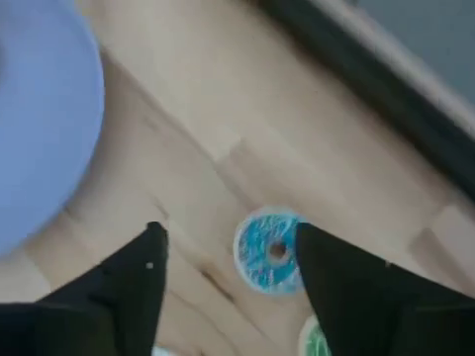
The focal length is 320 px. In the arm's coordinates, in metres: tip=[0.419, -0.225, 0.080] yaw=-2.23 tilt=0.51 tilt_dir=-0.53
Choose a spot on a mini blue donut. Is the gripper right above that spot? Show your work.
Mini blue donut: at (268, 252)
Where the gripper would land: (227, 232)
Gap right in the image ≈ 0.022 m
Gap up in the image ≈ -0.011 m
Image right, in the arm's axes = (cos(yaw), sin(yaw)) = (cos(-2.23), sin(-2.23)) = (-0.612, -0.790)
Image up, in the arm's axes = (-sin(yaw), cos(yaw)) = (0.790, -0.612)
Move = gap right × image right + gap up × image up = 0.022 × (-0.612, -0.790) + (-0.011) × (0.790, -0.612) = (-0.022, -0.011) m
New position = tip + move = (0.419, -0.225) + (-0.022, -0.011) = (0.397, -0.236) m
Length of the move = √((-0.022)² + (-0.011)²) = 0.025 m
Lined up (within 0.02 m)? 0.025 ≥ 0.02, so no
